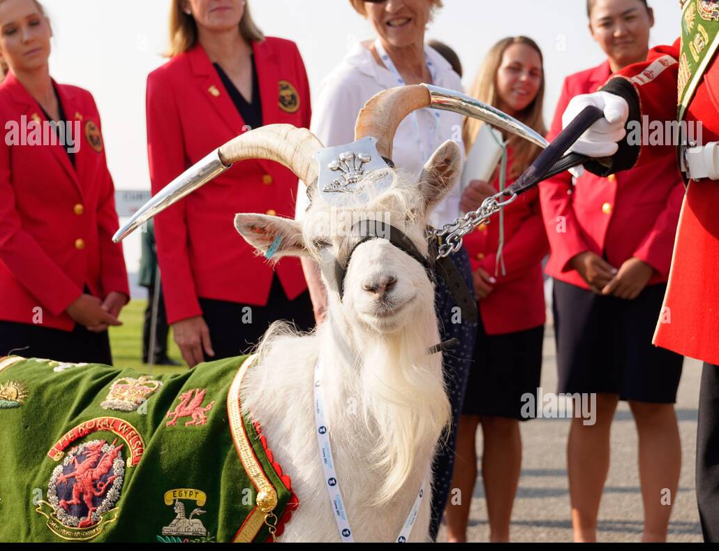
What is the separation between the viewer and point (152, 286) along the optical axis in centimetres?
1456

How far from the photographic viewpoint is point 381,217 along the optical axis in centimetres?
327

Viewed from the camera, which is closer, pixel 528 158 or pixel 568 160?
pixel 568 160

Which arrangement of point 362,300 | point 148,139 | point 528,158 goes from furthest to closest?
point 528,158, point 148,139, point 362,300

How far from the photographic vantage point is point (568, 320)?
550 centimetres

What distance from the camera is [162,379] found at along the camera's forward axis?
3.71 metres

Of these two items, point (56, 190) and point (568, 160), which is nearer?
point (568, 160)

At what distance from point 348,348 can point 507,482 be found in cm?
259

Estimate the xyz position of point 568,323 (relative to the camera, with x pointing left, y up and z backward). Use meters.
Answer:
(-1.17, -0.27, -5.49)

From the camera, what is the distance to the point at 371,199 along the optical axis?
10.9ft

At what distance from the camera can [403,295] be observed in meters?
3.12

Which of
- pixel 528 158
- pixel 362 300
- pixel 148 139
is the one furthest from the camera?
pixel 528 158

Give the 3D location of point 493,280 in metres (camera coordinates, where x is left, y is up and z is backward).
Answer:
(-0.79, -0.03, -5.73)

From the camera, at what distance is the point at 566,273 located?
5.49 meters

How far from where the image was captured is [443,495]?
14.5ft

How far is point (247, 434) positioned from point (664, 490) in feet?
8.96

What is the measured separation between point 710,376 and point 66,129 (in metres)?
3.38

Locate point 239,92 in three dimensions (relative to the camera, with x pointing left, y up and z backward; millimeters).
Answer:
(601, 919, -4874)

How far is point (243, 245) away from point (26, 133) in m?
1.25

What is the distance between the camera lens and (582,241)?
5.43 meters

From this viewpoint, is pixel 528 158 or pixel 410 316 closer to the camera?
pixel 410 316

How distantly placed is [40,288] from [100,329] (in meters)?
0.44

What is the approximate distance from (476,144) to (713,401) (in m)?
2.44
